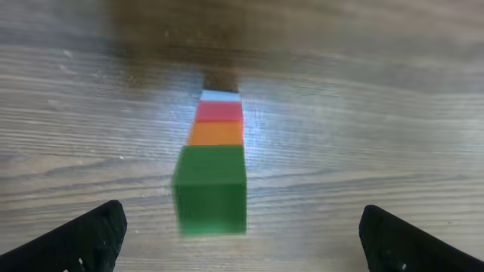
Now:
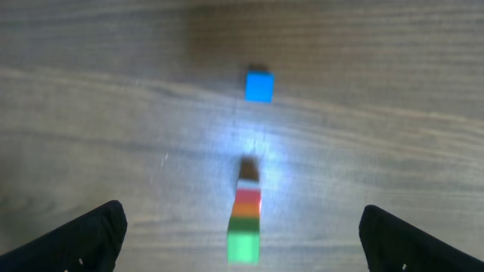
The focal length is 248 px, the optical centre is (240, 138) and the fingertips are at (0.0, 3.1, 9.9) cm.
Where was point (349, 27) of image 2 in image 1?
out of view
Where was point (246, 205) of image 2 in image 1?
[216, 123]
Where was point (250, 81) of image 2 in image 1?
out of view
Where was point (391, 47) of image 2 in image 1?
out of view
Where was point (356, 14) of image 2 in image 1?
out of view
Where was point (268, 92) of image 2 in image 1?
out of view
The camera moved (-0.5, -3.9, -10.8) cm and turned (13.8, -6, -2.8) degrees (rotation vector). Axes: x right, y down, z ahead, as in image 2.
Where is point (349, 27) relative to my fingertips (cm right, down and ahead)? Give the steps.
In image 1: out of view, so can't triangulate
Depth by eye ~ 25.0 cm
Right of the camera = (x - centre x) * depth / focal length = (349 - 240) * 25.0 / 248 = 11.0 cm
Down from the camera = (y - centre y) * depth / focal length = (27 - 138) * 25.0 / 248 = -11.2 cm
From the fingertips = (right, down, depth) - fingertips = (11.0, -11.2, 25.0) - (0.0, 3.1, 9.9) = (11.0, -14.3, 15.1) cm
Between the fingers? no
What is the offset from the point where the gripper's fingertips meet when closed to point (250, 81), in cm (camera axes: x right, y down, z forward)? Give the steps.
In image 1: out of view, so can't triangulate
Depth by eye ~ 24.2 cm
Right of the camera = (x - centre x) * depth / focal length = (250 - 240) * 24.2 / 248 = 1.0 cm
Down from the camera = (y - centre y) * depth / focal length = (81 - 138) * 24.2 / 248 = -5.6 cm
From the fingertips = (right, down, depth) - fingertips = (1.0, -5.6, 24.2) - (0.0, 3.1, 9.9) = (1.0, -8.7, 14.3) cm
Between the fingers? no
